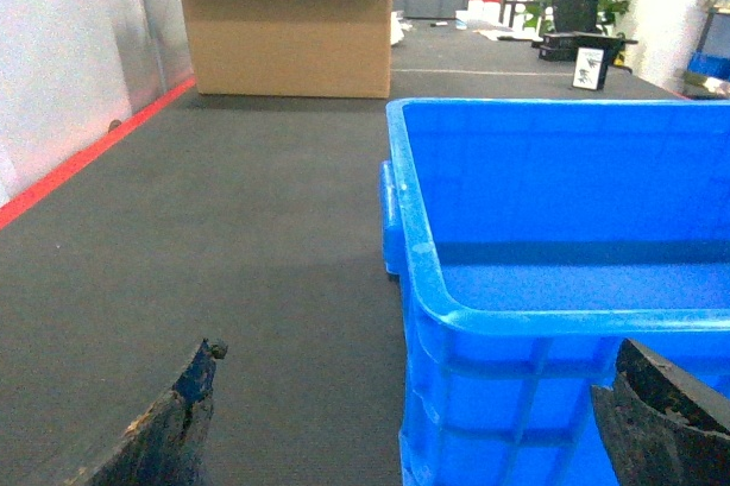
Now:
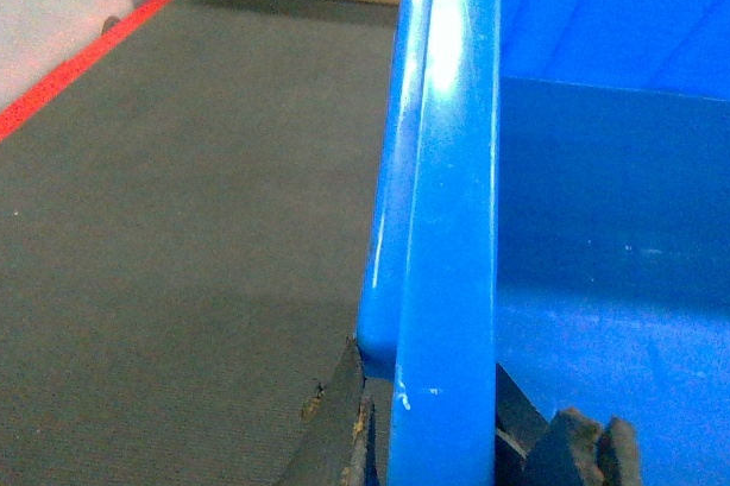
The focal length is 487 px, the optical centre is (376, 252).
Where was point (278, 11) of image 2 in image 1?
[257, 108]
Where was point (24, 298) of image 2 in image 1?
[80, 293]
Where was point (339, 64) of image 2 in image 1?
[313, 138]
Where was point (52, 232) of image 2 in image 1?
[95, 253]
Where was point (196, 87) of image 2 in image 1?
[197, 159]
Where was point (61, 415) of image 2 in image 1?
[128, 358]
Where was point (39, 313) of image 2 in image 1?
[95, 301]
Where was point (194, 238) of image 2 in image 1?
[215, 247]
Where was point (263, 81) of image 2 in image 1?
[252, 151]
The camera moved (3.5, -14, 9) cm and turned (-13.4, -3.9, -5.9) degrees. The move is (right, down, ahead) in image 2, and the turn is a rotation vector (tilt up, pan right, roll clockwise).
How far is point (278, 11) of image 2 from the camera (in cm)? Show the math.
In image 1: (257, 108)
Lens distortion: small
Corrected for the turn = (257, 108) rotated by (13.4, 3.9, 5.9) degrees = (304, -36)
Parallax in y = -36 - 11 = -47 px
Pixels from centre = -36 - 252 = -288 px
Depth = (focal length * move down - pixels from centre * move ahead) / parallax = (487 * (-14) - (-288) * 9) / (-47) = (-6818 - (-2592)) / (-47) = -4226 / (-47) = 89.9 cm
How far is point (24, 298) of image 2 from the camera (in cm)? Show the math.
In image 1: (80, 293)
Lens distortion: small
Corrected for the turn = (80, 293) rotated by (13.4, 3.9, 5.9) degrees = (123, 151)
Parallax in y = 151 - 298 = -147 px
Pixels from centre = 151 - 252 = -101 px
Depth = (focal length * move down - pixels from centre * move ahead) / parallax = (487 * (-14) - (-101) * 9) / (-147) = (-6818 - (-909)) / (-147) = -5909 / (-147) = 40.2 cm
